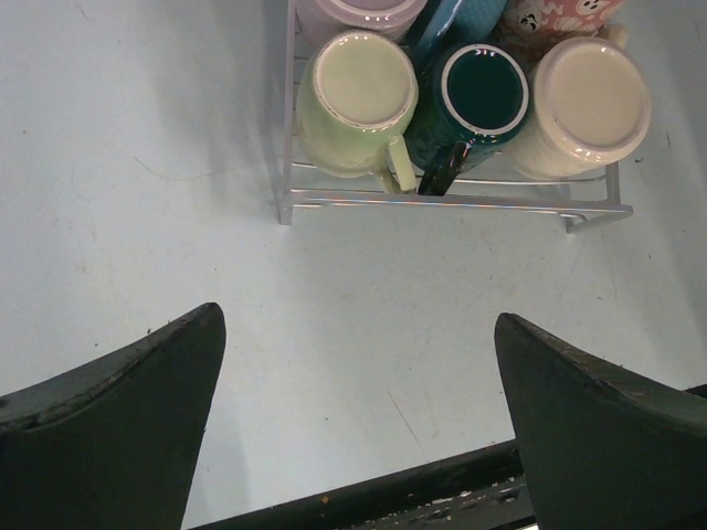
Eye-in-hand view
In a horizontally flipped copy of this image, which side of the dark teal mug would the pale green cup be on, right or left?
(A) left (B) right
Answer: B
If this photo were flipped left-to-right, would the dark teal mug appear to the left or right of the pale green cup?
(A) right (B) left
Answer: B
